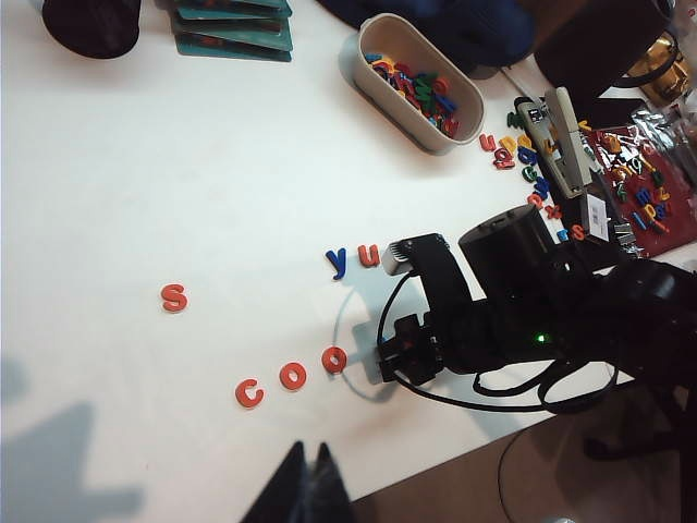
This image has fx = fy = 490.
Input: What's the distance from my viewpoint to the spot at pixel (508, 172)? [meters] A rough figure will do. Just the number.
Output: 0.70
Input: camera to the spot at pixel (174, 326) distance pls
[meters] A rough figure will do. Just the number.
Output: 0.43
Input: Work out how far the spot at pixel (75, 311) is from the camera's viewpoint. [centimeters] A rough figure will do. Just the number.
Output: 40
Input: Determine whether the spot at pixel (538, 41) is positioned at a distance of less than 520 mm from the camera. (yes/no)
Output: no
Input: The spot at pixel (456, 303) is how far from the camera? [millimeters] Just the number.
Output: 424
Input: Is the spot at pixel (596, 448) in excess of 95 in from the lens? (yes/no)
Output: no
